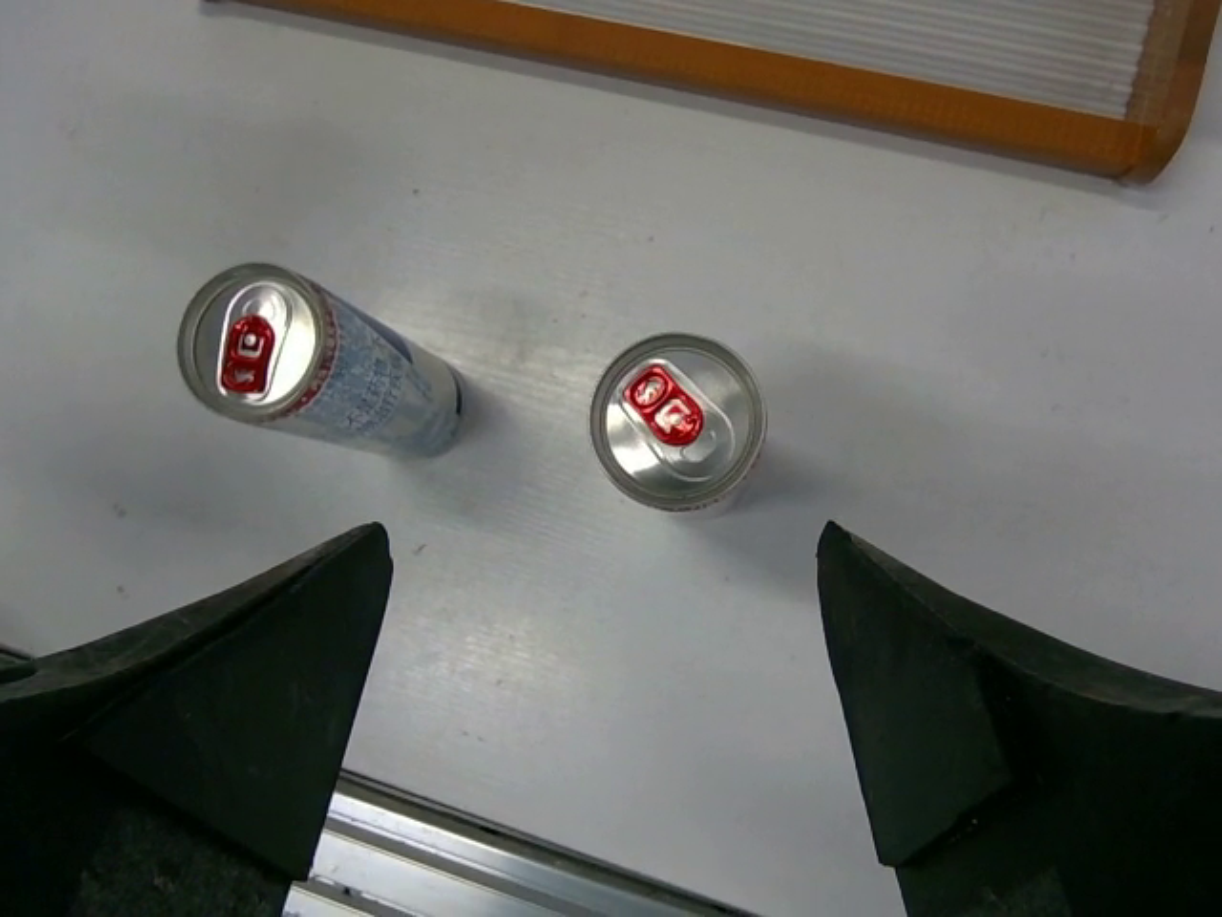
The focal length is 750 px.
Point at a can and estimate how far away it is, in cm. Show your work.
Location: (277, 354)
Endpoints: (305, 435), (339, 298)
Apparent size = sqrt((339 - 305)^2 + (435 - 298)^2) = 141 px
True size ≈ 4.8 cm
Depth = focal length * true size / apparent size = 750 * 4.8 / 141 = 25.5 cm
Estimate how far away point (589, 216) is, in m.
0.366
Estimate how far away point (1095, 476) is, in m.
0.324
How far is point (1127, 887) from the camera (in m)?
0.060
